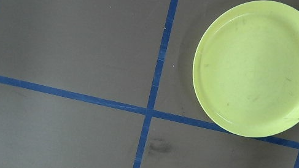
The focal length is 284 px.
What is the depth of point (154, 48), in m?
0.399
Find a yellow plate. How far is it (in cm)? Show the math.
Pixel: (259, 68)
Endpoints: (226, 130), (292, 7)
Span in pixels = √((292 - 226)² + (130 - 7)²) = 140 px
Real span ≈ 18.5 cm
Distance = focal length · real span / span in pixels = 284 · 18.5 / 140 = 37.5 cm
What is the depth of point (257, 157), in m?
0.429
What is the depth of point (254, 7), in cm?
38.1
